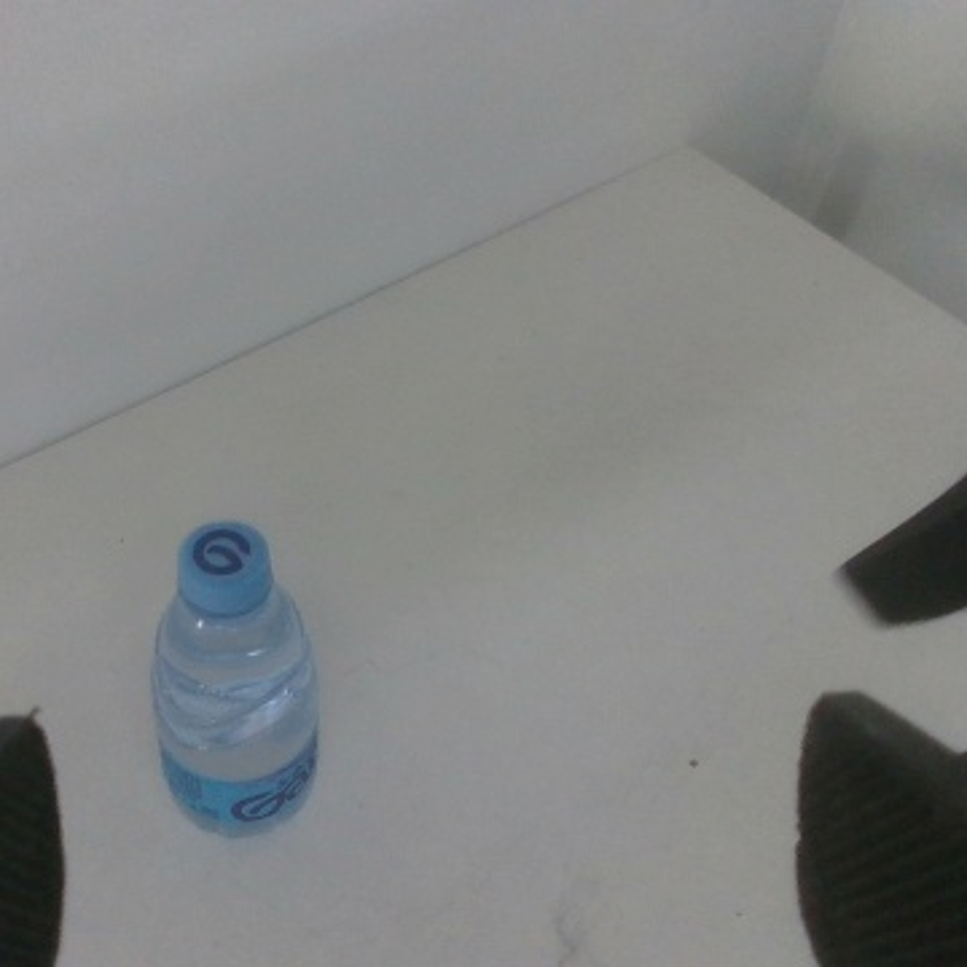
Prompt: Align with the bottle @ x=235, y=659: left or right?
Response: left

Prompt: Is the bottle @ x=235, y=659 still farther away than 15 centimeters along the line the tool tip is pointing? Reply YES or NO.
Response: YES

